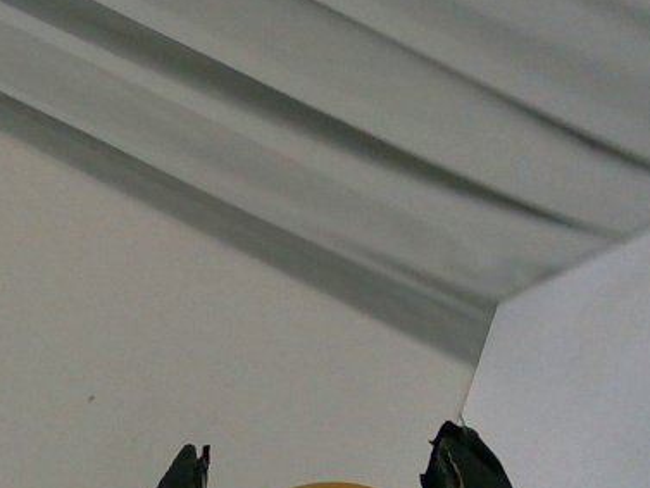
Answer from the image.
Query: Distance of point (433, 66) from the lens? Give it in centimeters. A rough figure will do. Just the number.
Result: 54
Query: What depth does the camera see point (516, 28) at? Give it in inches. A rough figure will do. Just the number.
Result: 19
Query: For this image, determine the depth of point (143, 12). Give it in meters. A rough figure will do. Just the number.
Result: 0.57
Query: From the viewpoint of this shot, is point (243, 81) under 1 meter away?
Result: Yes
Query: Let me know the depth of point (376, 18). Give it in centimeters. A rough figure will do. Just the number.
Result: 51
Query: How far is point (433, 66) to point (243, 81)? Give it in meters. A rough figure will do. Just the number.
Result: 0.17
